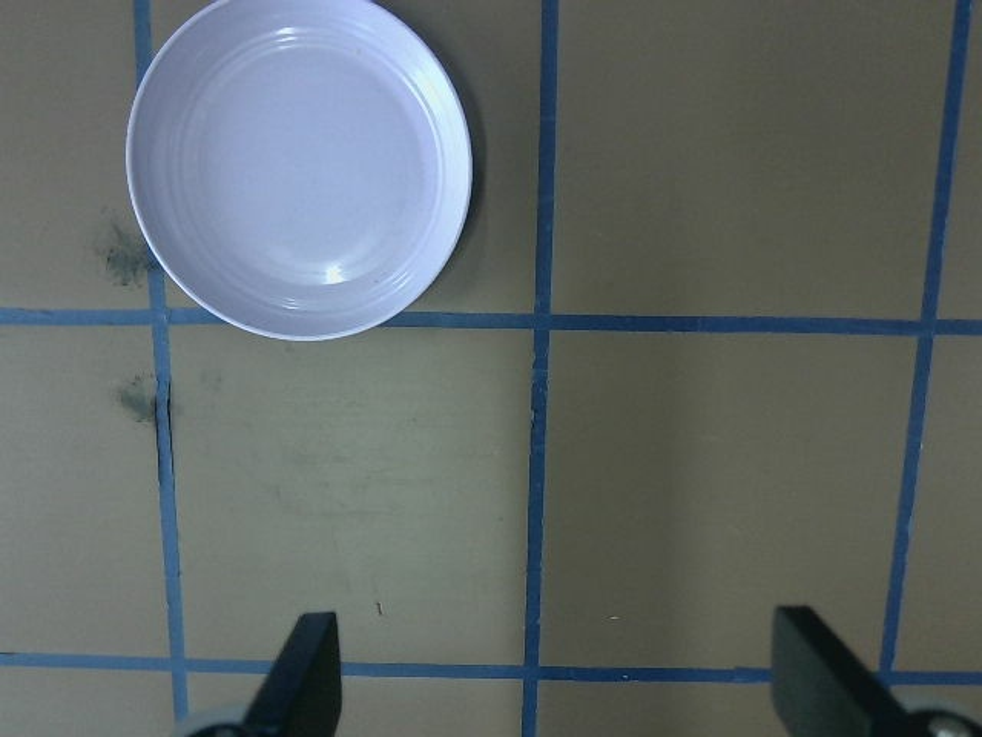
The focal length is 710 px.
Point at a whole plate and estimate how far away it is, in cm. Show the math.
Pixel: (298, 145)
Endpoints: (128, 169), (470, 169)
Size in pixels = 470 - 128 = 342 px
Real size ~ 19.6 cm
Depth = focal length * real size / size in pixels = 710 * 19.6 / 342 = 40.7 cm
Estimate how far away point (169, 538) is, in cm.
46.7
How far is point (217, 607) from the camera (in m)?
0.474
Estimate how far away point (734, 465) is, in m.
0.455
